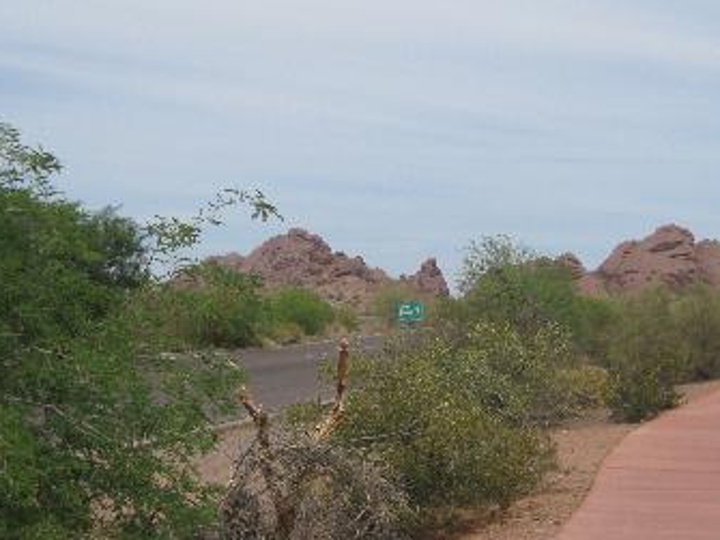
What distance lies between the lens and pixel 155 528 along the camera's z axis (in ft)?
25.7

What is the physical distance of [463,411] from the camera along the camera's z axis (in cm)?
1239

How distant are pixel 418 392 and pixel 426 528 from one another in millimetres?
1201

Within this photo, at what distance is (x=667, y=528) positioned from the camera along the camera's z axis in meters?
11.7

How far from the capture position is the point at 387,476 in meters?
11.1

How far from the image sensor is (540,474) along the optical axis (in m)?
14.5

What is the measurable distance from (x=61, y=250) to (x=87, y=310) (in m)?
0.53

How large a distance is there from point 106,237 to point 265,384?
2486cm

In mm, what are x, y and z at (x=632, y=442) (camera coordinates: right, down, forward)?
(3667, 2310, 18753)

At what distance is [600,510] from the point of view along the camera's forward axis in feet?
41.4

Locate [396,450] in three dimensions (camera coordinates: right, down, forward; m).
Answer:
(0.31, 1.54, 11.97)

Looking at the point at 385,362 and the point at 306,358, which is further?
the point at 306,358

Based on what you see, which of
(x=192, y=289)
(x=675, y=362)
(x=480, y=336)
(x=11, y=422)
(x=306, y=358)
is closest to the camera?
(x=11, y=422)

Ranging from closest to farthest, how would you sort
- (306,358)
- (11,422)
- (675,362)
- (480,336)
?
(11,422) < (480,336) < (675,362) < (306,358)

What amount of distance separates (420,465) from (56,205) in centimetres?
503

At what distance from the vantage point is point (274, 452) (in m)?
9.69

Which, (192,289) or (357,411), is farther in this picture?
(357,411)

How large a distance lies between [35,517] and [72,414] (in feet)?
1.90

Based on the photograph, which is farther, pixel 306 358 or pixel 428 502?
pixel 306 358

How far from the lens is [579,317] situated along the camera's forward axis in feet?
105

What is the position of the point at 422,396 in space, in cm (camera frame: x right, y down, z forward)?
(55, 111, 1228)

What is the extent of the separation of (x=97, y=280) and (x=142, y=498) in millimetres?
1785

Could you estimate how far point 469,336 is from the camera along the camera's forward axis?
19985mm
